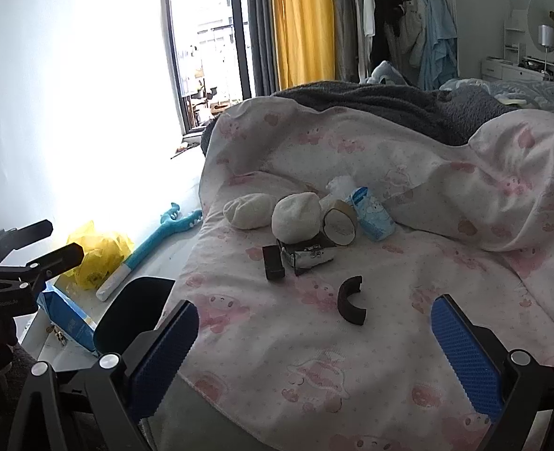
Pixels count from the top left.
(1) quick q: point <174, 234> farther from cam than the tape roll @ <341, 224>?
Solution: Yes
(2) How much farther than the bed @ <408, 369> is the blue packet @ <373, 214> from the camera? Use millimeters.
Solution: Roughly 175mm
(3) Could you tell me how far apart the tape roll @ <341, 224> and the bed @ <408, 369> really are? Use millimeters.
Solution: Roughly 196mm
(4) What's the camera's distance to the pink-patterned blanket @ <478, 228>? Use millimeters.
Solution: Roughly 309mm
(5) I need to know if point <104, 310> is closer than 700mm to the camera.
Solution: No
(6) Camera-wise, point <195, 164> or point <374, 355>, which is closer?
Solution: Point <374, 355>
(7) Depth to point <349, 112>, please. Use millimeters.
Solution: Roughly 499mm
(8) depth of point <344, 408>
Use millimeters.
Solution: Roughly 188mm
